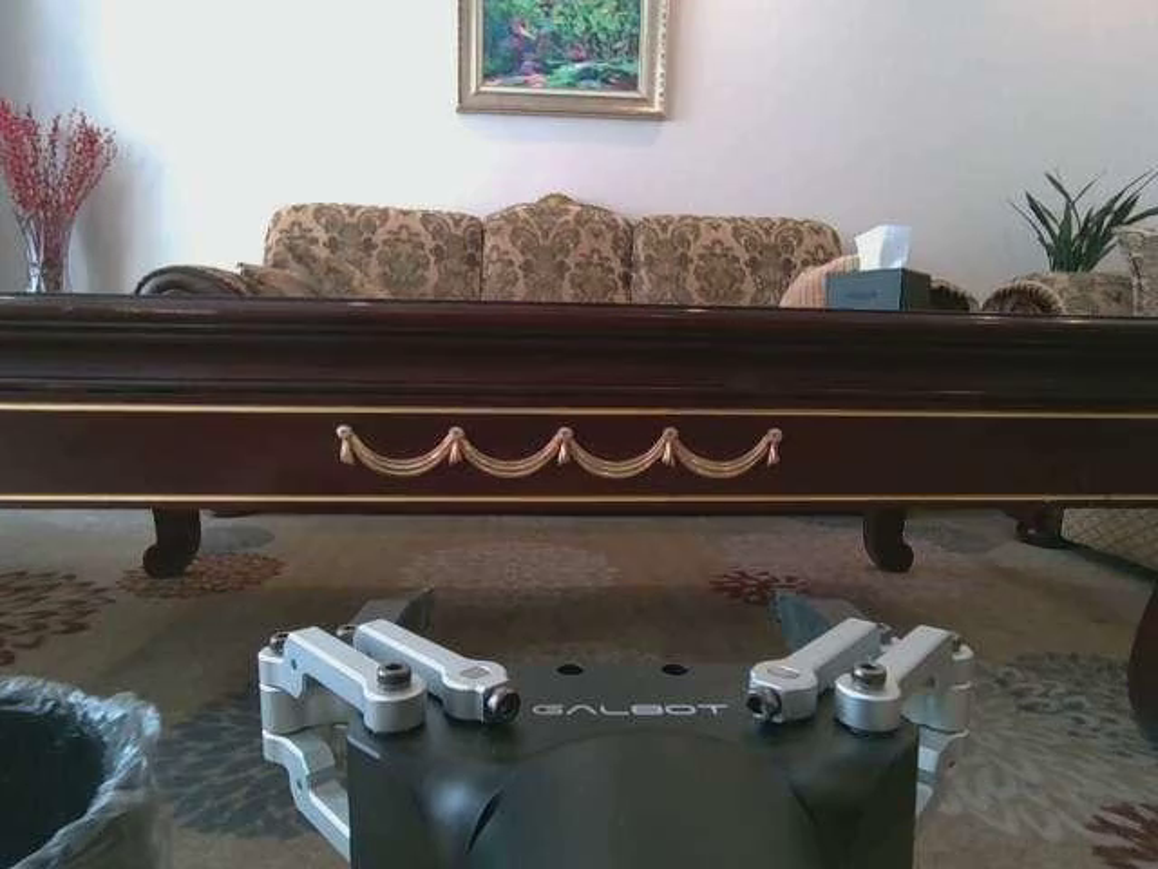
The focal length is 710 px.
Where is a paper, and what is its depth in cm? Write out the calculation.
Pixel: (882, 248)
Edges: (856, 247), (909, 247)
Size in pixels = 909 − 856 = 53 px
Physical size ≈ 8.1 cm
Distance = focal length × physical size ÷ size in pixels = 710 × 8.1 ÷ 53 = 108.5 cm
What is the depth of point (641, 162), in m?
2.722
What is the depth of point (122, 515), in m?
1.861
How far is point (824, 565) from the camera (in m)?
1.545
